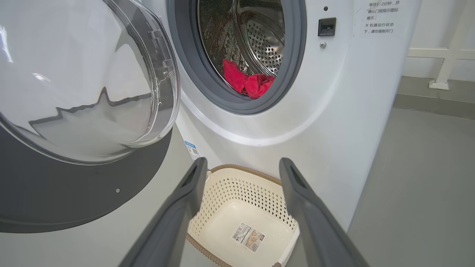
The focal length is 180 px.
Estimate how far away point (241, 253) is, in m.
0.447
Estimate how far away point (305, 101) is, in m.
0.311
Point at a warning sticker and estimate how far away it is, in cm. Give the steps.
Location: (248, 236)
Edge pixels: (236, 229), (260, 244)
Apparent size = √((260 - 236)² + (244 - 229)²) = 28 px
Real size ≈ 7.3 cm
Depth = focal length × real size / apparent size = 180 × 7.3 / 28 = 46.9 cm
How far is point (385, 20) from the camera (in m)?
0.183
